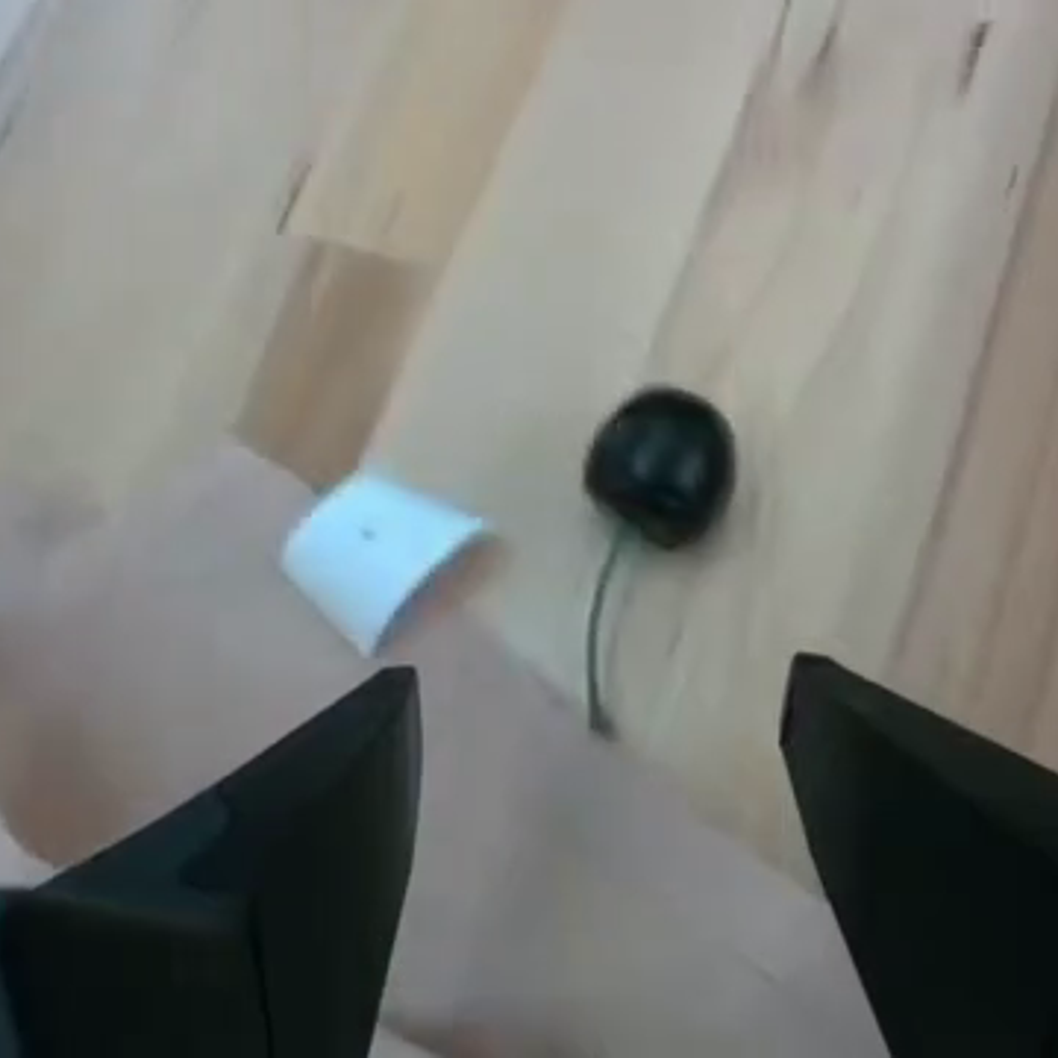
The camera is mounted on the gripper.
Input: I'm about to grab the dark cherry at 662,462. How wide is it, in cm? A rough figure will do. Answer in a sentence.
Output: Edge to edge, the dark cherry at 662,462 spans 2cm.
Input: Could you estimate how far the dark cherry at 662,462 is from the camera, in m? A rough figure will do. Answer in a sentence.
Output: Along the camera's viewing axis, the dark cherry at 662,462 is 0.15m out.
